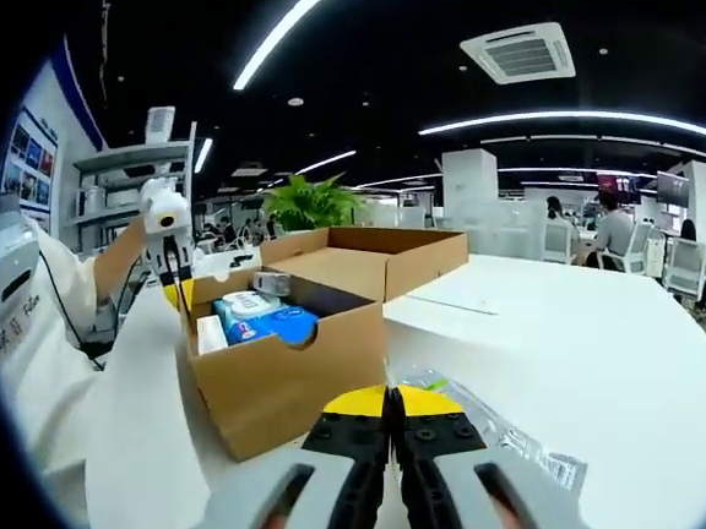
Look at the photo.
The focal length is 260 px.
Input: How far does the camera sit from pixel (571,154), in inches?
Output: 132.6 inches.
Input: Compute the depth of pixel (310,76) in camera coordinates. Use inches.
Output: 94.7 inches.
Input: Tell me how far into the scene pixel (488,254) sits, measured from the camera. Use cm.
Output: 102.0 centimetres.
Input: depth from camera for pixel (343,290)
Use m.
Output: 0.247 metres.
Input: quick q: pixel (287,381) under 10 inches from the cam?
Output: Yes.
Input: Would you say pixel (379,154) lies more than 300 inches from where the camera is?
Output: No.
